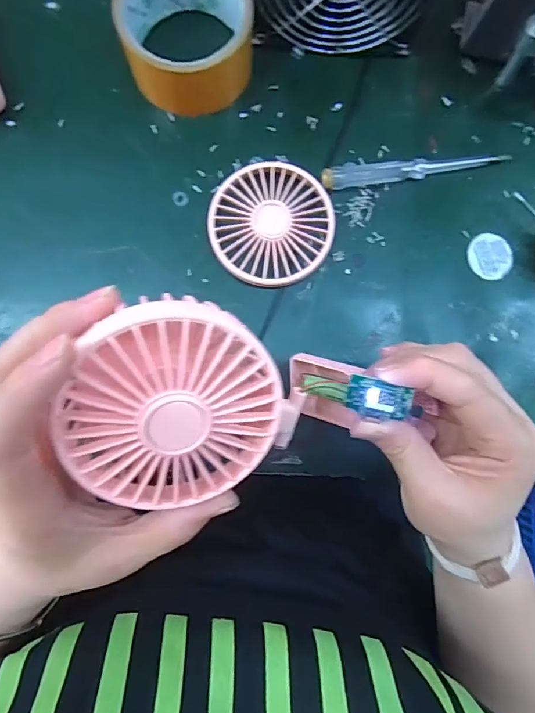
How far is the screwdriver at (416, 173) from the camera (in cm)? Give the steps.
Edge pixels: (321, 179), (510, 160)
True size across the line of sight ≈ 13.9 cm
Size in the image = √((510 − 321)² + (179 − 160)²) = 190 px
Focal length ≈ 430 px
Depth = focal length × true size / size in the image = 430 × 13.9 / 190 = 31.5 cm
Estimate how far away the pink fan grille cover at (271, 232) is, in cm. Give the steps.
Edge pixels: (207, 224), (335, 224)
True size across the line of sight ≈ 9.3 cm
Size in the image = 335 − 207 = 128 px
Depth = focal length × true size / size in the image = 430 × 9.3 / 128 = 31.2 cm
